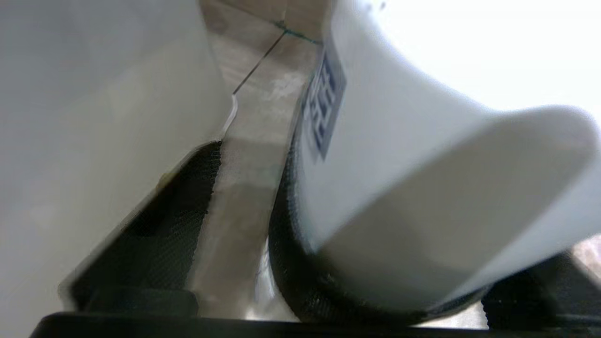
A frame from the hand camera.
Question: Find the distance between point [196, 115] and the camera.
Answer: 0.239 meters

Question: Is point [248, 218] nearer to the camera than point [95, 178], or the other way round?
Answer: point [95, 178]

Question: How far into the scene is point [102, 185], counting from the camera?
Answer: 0.161 meters

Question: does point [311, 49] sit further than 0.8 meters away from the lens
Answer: no

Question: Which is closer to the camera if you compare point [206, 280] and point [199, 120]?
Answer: point [206, 280]

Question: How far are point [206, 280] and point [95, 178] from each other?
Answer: 0.093 meters

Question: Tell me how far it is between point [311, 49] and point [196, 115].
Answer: 0.238 meters

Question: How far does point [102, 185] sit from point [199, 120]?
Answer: 0.101 meters

